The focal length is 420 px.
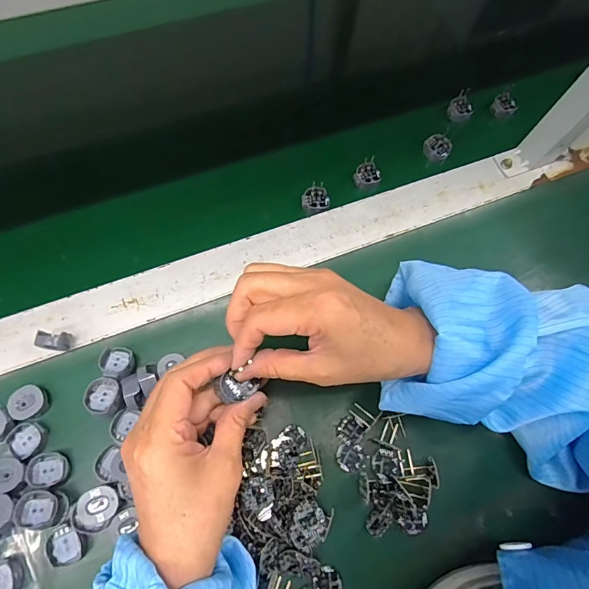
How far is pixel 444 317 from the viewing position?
0.886ft

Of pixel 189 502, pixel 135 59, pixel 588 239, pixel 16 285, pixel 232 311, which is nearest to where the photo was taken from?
pixel 189 502

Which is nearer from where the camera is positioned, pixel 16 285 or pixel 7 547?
pixel 7 547

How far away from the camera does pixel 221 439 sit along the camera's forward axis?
26.6 cm

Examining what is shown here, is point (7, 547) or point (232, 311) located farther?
point (7, 547)

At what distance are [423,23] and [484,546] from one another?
3.549 ft

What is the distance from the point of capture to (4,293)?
1.273ft

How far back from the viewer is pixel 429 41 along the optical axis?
1.015 metres

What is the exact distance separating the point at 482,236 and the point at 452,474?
23.2 centimetres

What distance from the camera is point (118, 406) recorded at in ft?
1.084

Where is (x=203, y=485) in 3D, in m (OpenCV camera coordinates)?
(-0.053, 0.111, 0.240)

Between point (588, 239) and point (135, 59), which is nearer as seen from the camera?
point (588, 239)

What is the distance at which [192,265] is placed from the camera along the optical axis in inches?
15.58

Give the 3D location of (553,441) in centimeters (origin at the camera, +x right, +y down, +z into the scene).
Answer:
(19.2, 10.9, 31.2)

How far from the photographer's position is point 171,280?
1.276 feet

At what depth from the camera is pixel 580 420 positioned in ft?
0.945

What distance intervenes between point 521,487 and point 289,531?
0.200 meters

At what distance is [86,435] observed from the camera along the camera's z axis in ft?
1.131

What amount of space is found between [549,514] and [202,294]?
1.153 feet

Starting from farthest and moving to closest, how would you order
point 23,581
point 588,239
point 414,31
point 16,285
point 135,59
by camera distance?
point 414,31 → point 135,59 → point 588,239 → point 16,285 → point 23,581

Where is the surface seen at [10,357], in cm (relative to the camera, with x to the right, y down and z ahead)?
(-24.6, 5.4, 35.4)

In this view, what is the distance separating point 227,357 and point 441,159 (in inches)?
13.54

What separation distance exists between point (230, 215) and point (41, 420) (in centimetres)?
25.5
